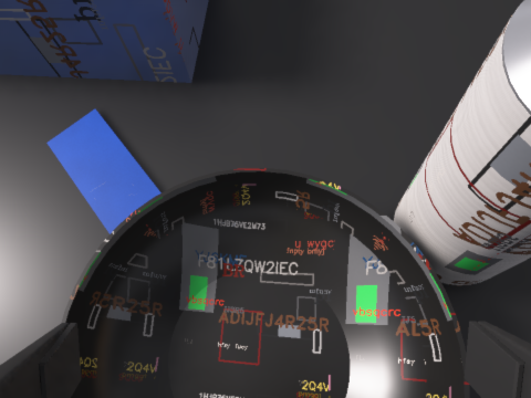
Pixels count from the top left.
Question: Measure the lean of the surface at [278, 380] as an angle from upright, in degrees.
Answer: 90 deg

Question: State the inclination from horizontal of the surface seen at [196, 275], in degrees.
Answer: 25 deg

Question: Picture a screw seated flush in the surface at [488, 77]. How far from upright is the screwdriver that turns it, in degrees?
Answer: 90 deg

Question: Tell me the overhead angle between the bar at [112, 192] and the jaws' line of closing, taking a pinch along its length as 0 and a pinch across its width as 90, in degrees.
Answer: 53 deg

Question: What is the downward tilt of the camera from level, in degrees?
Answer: 68 deg

